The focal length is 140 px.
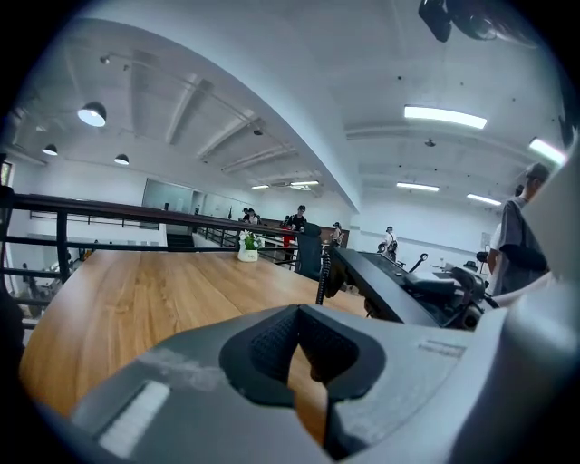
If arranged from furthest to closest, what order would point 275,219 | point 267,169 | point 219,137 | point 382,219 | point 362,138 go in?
point 275,219 > point 267,169 > point 382,219 > point 219,137 > point 362,138

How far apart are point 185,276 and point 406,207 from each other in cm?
583.6

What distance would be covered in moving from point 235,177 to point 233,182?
0.303m

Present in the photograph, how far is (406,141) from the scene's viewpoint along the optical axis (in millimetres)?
2241

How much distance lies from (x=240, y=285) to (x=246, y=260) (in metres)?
0.334

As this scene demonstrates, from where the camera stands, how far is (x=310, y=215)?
564.0 centimetres

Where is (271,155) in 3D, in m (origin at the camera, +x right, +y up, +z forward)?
(-0.661, 2.664, 4.107)

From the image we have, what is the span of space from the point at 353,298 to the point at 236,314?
495 millimetres

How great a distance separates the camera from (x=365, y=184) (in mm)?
4673

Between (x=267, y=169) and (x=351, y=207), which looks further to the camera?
(x=267, y=169)

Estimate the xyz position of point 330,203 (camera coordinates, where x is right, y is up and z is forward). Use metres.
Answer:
(1.581, 1.329, 5.376)

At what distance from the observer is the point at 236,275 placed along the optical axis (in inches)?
23.04

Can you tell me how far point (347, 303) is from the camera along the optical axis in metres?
0.512

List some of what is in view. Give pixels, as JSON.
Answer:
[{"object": "telephone", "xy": [388, 284]}]

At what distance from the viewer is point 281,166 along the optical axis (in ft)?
16.127

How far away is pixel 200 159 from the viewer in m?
4.920

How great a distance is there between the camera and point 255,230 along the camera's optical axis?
123.1 cm

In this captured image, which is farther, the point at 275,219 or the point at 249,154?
the point at 275,219
